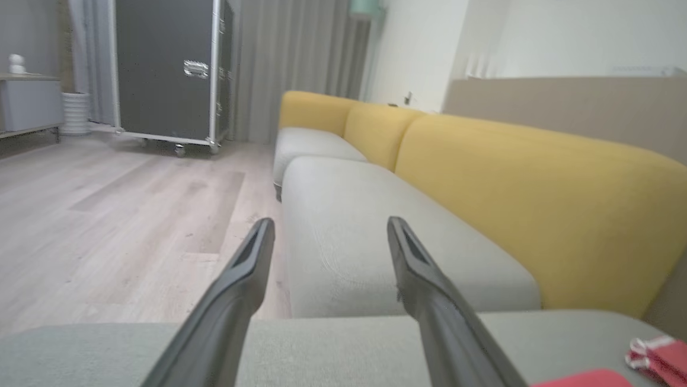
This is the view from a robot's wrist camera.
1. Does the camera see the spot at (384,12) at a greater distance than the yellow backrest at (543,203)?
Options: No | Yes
Yes
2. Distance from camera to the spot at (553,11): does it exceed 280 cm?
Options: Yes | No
No
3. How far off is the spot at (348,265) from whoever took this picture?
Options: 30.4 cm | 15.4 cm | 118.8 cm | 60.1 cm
60.1 cm
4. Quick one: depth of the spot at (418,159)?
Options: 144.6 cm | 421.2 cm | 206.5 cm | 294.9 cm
144.6 cm
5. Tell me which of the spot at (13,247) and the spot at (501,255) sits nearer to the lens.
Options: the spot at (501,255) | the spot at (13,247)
the spot at (501,255)
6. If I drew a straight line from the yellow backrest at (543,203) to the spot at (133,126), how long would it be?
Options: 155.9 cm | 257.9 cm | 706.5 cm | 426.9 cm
257.9 cm
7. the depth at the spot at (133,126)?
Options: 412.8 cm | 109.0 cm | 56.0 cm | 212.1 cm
212.1 cm
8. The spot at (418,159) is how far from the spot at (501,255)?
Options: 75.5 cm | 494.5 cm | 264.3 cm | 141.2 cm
75.5 cm
